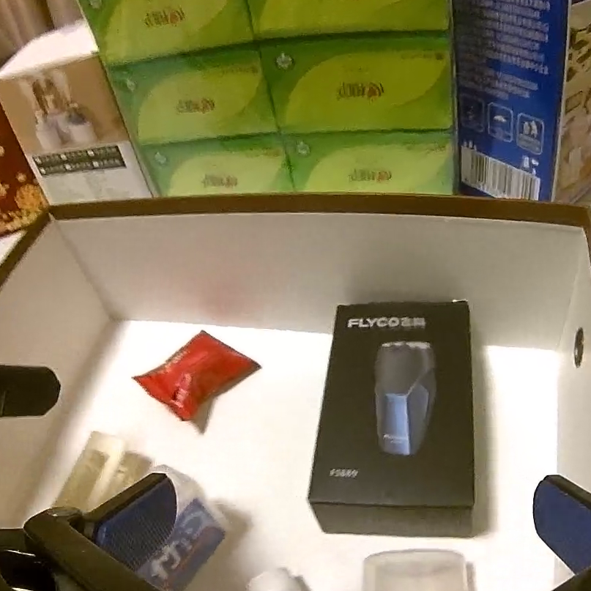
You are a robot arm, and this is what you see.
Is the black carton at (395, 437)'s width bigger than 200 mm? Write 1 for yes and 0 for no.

0

